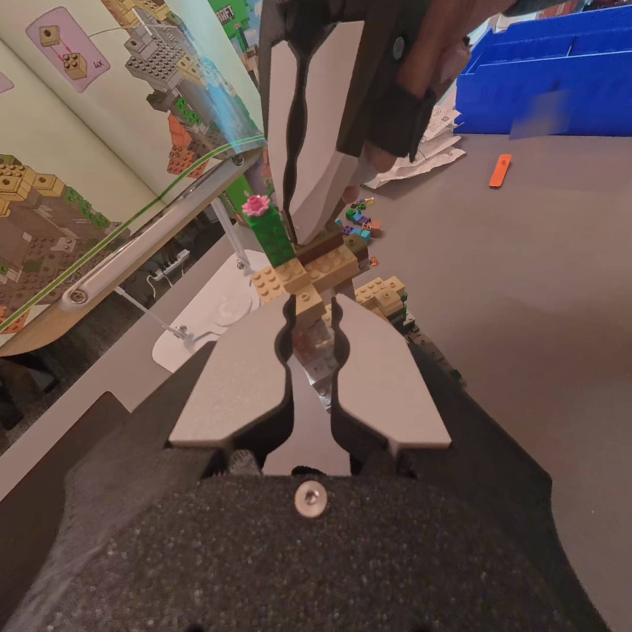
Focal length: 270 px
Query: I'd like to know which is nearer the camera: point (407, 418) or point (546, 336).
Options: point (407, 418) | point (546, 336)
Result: point (407, 418)
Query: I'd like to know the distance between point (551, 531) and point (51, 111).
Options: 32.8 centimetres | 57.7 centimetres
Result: 32.8 centimetres
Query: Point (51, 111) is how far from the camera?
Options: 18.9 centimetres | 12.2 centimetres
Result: 18.9 centimetres
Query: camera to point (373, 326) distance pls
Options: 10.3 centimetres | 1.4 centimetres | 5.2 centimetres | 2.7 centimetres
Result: 10.3 centimetres
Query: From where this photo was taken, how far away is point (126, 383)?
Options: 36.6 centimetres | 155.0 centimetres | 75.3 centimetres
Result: 36.6 centimetres
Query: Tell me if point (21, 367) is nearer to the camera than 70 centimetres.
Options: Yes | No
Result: No
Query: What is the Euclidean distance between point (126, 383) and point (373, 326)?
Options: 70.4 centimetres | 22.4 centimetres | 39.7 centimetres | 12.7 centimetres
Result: 39.7 centimetres
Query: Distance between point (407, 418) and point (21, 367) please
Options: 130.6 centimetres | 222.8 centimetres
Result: 222.8 centimetres
